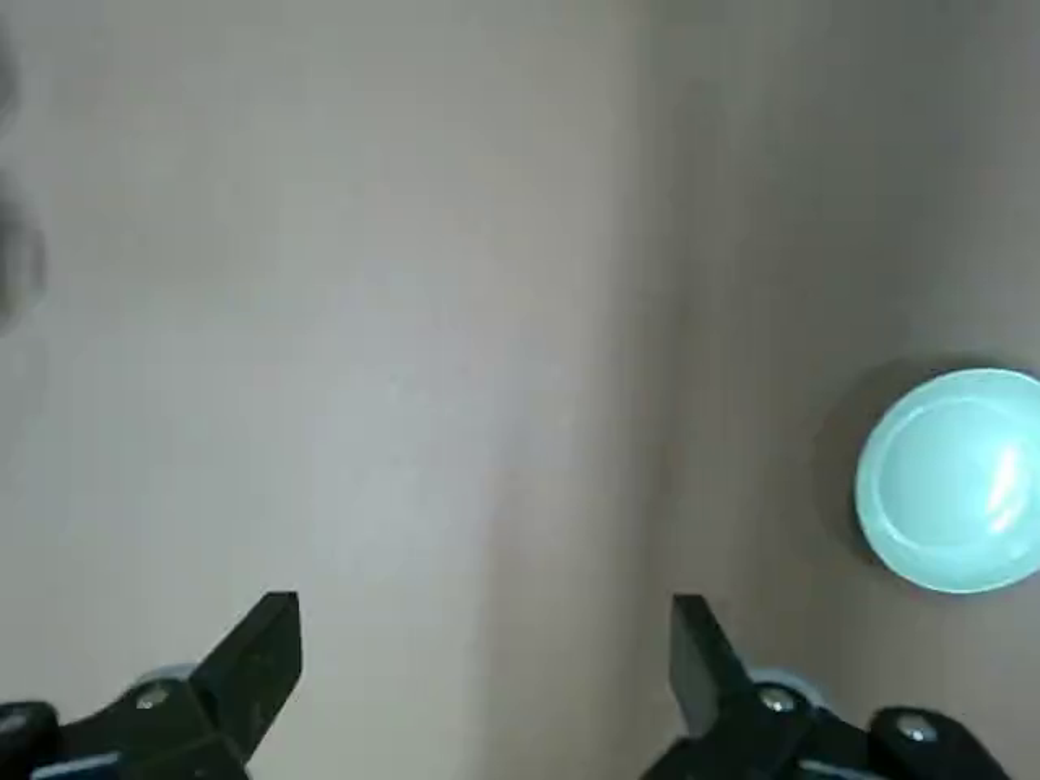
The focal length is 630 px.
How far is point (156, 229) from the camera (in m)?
0.540
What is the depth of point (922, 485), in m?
0.550
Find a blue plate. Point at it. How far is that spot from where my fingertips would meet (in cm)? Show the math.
Where the fingertips would meet: at (489, 603), depth ~ 15.6 cm
Blue plate: at (948, 475), depth ~ 54.9 cm
Ahead = object depth - fingertip depth = 54.9 - 15.6 = 39.3 cm
Right of the fingertips ~ 38.2 cm
Down from the fingertips ~ 1.6 cm
Straight-line distance = sqrt(ahead**2 + right**2 + down**2) = sqrt(39.3**2 + 38.2**2 + 1.6**2) = 54.8 cm
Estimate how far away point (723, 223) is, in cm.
53.0
